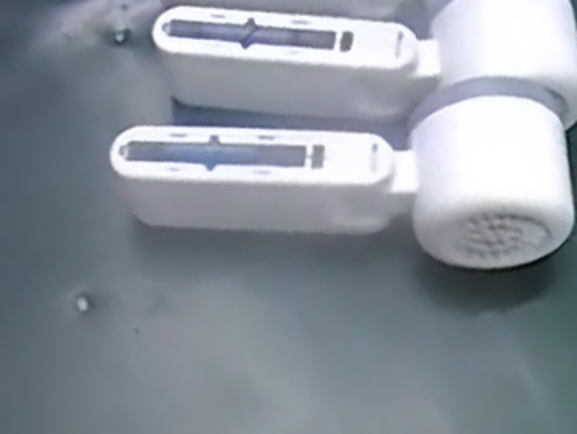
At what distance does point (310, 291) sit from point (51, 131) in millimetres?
121

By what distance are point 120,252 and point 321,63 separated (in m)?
0.106

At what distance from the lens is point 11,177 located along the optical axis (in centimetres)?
39.4

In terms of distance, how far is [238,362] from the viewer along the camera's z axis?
14.74 inches

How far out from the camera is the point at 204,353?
376mm

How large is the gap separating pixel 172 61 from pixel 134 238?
0.072 meters

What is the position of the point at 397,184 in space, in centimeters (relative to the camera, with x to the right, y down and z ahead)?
(4.0, -1.2, 36.6)

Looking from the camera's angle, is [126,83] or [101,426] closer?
[101,426]

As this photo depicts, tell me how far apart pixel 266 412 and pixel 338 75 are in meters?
0.132

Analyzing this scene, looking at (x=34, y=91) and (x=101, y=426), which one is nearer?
(x=101, y=426)

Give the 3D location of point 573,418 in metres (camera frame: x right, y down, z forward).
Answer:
(0.104, 0.074, 0.361)

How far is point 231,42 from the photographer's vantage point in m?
0.396

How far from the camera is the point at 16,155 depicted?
1.309 ft

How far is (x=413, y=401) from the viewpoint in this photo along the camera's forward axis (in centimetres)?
36.5

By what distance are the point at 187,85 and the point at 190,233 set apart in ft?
0.210

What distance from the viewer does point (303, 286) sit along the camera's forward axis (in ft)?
1.264

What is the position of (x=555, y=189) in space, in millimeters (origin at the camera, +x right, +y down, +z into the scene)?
(95, -10, 355)

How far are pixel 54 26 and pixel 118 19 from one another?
0.027 m

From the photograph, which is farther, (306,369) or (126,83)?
(126,83)

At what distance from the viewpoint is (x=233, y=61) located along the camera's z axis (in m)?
0.394

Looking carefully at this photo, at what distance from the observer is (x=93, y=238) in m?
0.388
